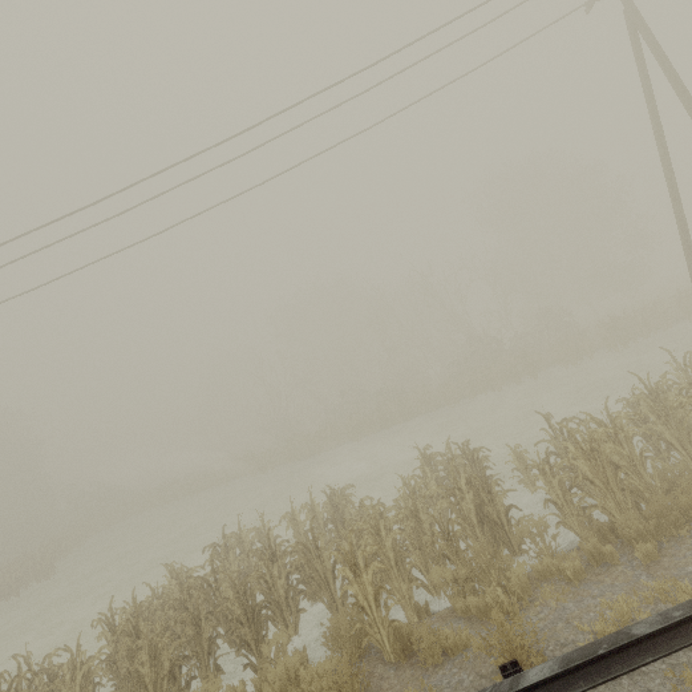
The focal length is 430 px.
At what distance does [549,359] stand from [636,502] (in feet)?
77.8

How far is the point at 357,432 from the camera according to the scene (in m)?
30.5

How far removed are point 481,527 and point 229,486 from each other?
3135 cm

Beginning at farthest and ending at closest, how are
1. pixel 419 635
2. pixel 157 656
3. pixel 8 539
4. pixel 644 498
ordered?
pixel 8 539
pixel 157 656
pixel 644 498
pixel 419 635

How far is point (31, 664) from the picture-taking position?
810 cm

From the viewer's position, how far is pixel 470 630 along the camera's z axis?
6.09 meters

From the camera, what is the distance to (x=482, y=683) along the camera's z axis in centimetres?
512

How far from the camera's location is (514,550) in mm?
7899

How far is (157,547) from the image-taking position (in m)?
23.3

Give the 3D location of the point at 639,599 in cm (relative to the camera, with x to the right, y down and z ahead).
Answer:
(356, 308, 543)

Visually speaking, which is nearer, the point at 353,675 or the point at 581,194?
the point at 353,675

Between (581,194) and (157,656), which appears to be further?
(581,194)

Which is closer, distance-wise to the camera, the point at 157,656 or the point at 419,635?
the point at 419,635

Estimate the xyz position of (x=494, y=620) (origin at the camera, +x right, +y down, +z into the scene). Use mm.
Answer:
(1673, 3100, 4998)

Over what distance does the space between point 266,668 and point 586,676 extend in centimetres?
506

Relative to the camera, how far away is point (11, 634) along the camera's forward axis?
18.0 meters

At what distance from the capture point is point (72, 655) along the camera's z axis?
762 cm

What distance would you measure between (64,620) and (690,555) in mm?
20895

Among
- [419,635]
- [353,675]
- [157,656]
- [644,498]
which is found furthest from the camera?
[157,656]
